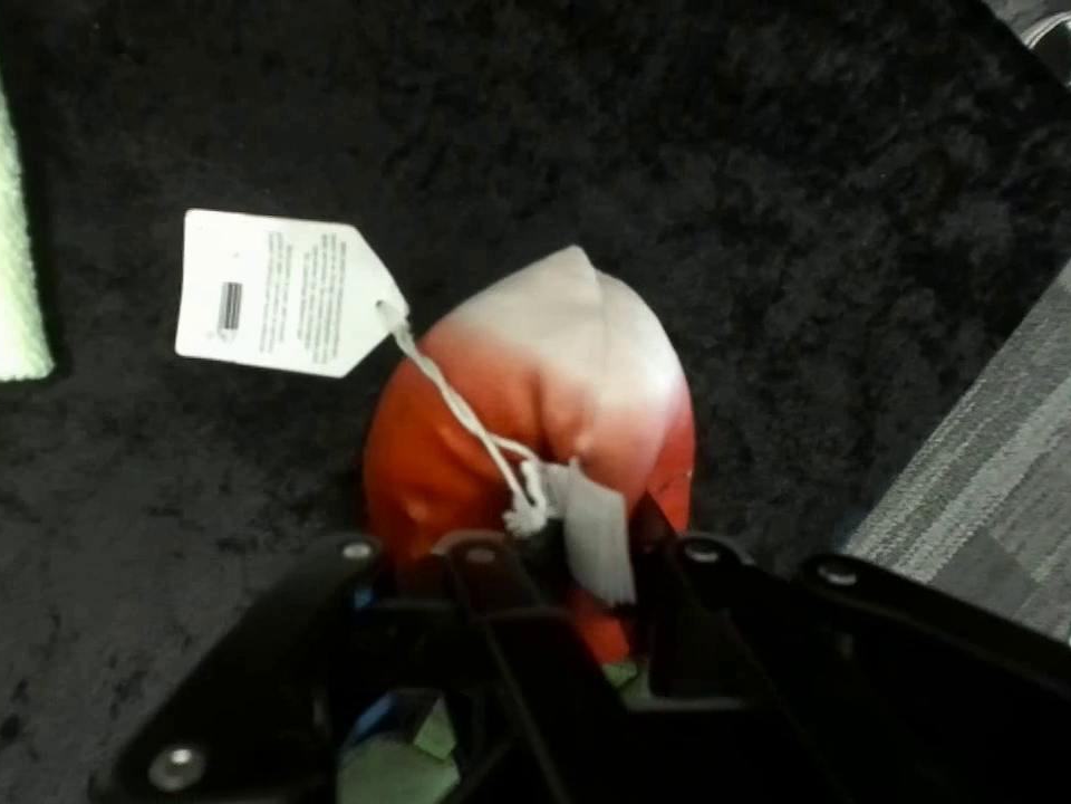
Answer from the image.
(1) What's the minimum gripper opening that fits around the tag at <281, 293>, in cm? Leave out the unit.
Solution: 3.2
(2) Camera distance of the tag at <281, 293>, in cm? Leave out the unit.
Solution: 17.8
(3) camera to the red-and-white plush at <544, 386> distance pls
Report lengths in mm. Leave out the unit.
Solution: 144
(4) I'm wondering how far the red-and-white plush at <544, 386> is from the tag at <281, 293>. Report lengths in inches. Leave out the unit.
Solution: 2.6
